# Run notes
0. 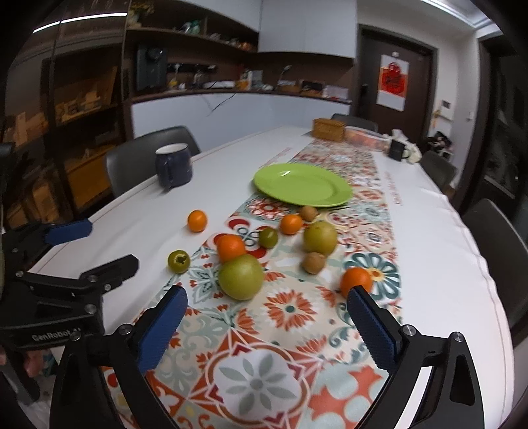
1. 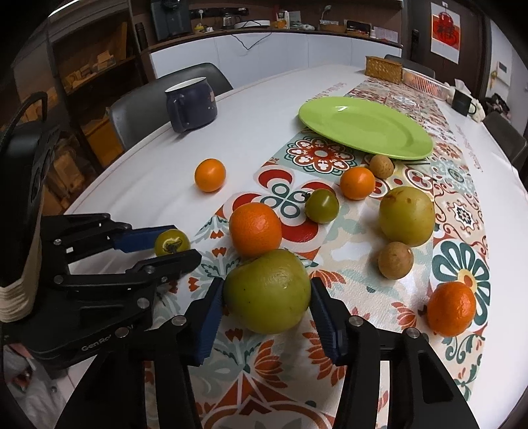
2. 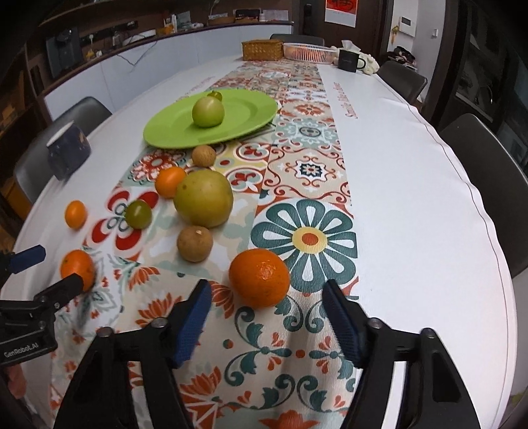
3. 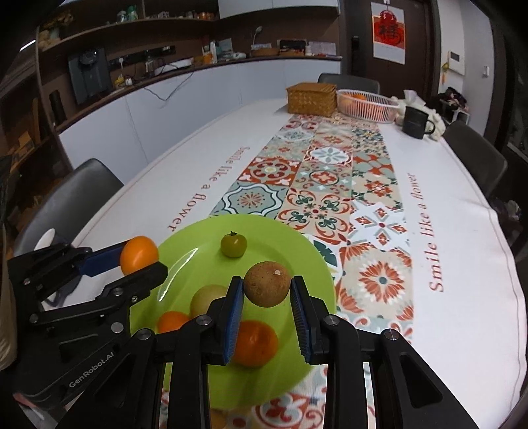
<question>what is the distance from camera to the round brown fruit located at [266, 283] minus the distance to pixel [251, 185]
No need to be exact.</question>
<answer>approx. -24 centimetres</answer>
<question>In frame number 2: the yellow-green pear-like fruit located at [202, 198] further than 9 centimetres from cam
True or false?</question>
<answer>true</answer>
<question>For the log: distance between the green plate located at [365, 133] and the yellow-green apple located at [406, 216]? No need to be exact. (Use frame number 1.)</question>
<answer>approx. 20 centimetres</answer>
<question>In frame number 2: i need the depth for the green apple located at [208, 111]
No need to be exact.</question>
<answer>approx. 25 centimetres</answer>
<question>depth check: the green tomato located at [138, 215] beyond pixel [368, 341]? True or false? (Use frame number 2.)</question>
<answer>true</answer>
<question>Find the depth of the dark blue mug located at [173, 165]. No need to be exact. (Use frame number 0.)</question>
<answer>approx. 40 centimetres</answer>
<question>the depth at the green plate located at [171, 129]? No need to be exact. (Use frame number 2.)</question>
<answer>approx. 27 centimetres</answer>
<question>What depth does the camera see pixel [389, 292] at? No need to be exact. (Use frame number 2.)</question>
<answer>approx. 14 centimetres</answer>
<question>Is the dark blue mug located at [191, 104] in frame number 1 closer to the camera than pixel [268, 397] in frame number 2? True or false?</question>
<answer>false</answer>
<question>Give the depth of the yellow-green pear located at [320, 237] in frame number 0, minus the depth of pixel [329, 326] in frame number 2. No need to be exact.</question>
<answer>12 centimetres</answer>
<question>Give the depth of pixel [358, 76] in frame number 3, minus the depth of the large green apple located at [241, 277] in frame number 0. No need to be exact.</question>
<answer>125 centimetres</answer>
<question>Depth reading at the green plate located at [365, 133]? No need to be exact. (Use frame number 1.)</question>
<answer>approx. 25 centimetres</answer>
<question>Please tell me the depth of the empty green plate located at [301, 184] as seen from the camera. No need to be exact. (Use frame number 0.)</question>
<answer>approx. 46 centimetres</answer>
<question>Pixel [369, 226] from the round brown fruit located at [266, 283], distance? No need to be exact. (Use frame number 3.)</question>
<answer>approx. 21 centimetres</answer>
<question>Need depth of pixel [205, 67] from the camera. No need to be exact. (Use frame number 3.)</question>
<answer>approx. 105 centimetres</answer>
